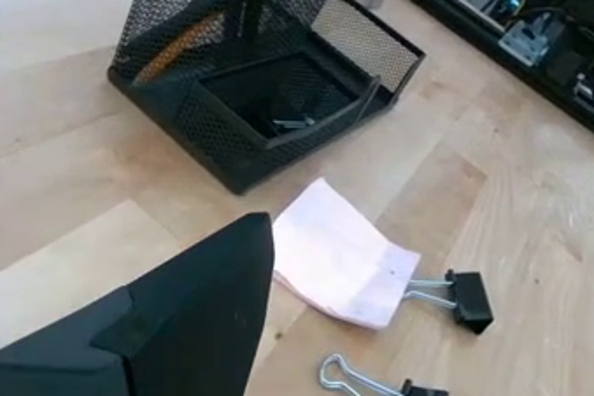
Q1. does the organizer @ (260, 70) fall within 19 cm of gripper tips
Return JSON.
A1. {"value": false}

